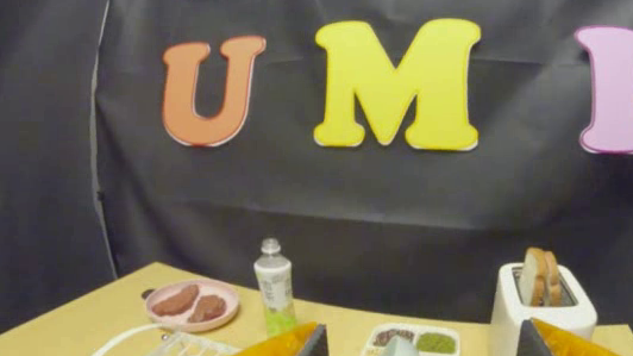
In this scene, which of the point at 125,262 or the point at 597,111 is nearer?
the point at 597,111

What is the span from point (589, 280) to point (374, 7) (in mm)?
846

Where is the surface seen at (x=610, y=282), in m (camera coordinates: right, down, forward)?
(0.629, 0.277, 0.631)

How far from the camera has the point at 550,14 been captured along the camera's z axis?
62.3cm

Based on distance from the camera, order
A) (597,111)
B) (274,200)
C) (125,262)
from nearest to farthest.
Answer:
(597,111) → (274,200) → (125,262)

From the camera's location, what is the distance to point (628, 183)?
0.598 m

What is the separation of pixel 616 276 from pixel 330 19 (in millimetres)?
931

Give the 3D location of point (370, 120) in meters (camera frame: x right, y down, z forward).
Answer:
(0.111, -0.137, 0.792)

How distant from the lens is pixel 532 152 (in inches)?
26.53

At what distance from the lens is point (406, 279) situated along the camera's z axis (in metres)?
0.805

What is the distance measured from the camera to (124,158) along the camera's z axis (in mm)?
1023

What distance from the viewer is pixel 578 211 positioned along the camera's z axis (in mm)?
649

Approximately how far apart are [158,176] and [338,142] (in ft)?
1.721

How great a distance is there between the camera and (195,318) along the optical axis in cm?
68.8

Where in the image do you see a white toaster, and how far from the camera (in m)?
(512,322), 0.412 m

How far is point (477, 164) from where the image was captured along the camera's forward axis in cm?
72.0

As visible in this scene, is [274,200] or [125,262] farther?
[125,262]

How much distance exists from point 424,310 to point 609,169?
0.546 metres
